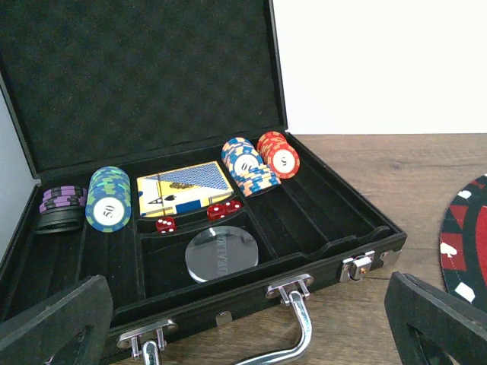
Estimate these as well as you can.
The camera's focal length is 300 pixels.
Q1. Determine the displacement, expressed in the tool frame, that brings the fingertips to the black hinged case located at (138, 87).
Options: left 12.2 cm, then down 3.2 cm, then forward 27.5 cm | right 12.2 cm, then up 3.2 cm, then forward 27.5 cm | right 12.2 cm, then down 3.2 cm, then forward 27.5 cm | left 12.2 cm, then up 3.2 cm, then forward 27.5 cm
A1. left 12.2 cm, then up 3.2 cm, then forward 27.5 cm

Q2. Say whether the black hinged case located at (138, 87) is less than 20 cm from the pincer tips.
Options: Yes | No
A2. No

